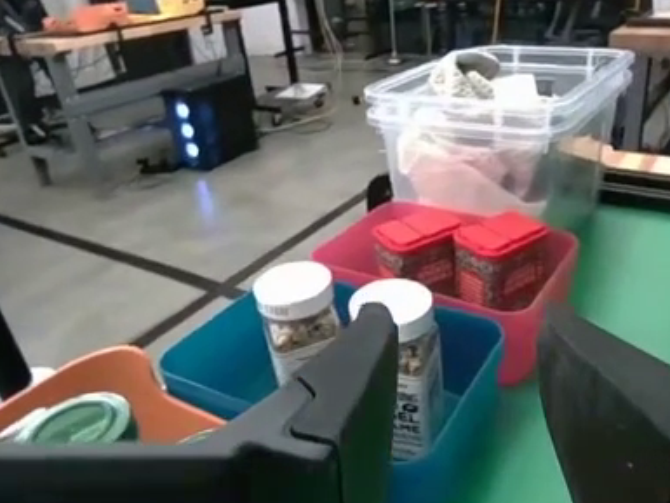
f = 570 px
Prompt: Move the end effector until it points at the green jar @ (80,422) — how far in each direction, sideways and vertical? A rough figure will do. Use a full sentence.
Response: For the TCP to aim directly at the green jar @ (80,422), the required in-plane correction is 6 inches left and 4 inches down.

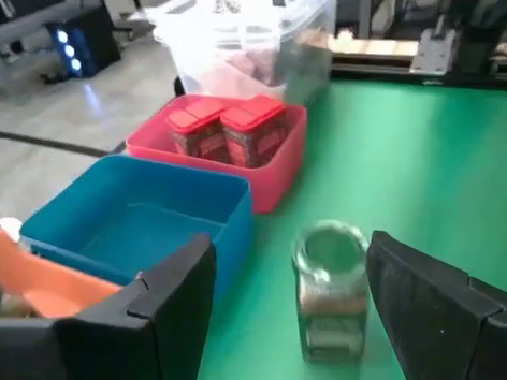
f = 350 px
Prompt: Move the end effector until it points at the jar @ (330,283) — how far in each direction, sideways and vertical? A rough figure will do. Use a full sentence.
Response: For the TCP to aim directly at the jar @ (330,283), the required in-plane correction is 1 inch right and 2 inches down.

